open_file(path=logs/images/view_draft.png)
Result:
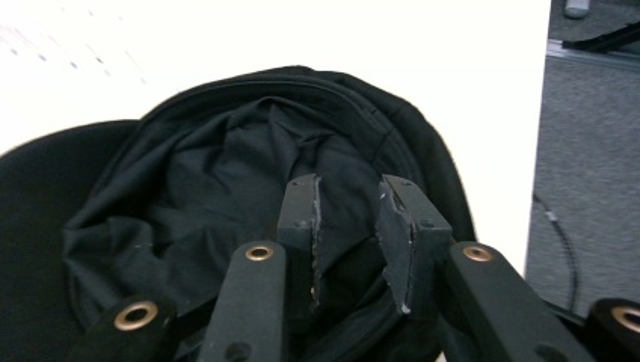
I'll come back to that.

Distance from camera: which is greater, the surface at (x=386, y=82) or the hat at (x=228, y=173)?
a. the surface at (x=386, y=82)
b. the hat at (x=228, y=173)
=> a. the surface at (x=386, y=82)
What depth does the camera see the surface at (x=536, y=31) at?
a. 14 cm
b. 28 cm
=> b. 28 cm
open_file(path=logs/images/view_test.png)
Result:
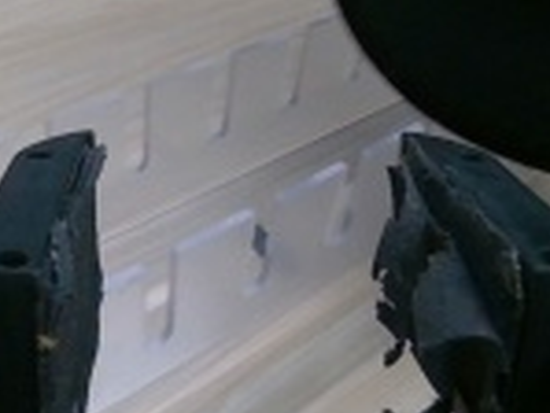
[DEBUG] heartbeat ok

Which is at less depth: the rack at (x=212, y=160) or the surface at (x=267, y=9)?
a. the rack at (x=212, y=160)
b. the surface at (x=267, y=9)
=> a. the rack at (x=212, y=160)
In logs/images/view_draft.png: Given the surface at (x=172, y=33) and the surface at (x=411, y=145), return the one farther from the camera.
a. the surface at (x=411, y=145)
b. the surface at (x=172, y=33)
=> b. the surface at (x=172, y=33)
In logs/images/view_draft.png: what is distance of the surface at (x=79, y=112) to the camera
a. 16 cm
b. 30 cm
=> b. 30 cm
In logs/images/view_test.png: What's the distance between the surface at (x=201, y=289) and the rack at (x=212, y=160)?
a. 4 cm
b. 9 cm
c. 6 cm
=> b. 9 cm
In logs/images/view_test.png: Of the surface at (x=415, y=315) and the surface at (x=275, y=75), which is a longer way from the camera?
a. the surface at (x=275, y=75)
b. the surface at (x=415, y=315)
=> a. the surface at (x=275, y=75)
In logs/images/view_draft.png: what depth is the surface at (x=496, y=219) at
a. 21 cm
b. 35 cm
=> a. 21 cm
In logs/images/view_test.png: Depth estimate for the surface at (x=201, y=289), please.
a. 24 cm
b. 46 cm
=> a. 24 cm
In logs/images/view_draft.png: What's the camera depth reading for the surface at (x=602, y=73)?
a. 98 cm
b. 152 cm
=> a. 98 cm
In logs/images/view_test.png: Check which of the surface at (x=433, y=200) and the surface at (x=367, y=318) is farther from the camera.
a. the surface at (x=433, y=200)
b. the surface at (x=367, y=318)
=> b. the surface at (x=367, y=318)
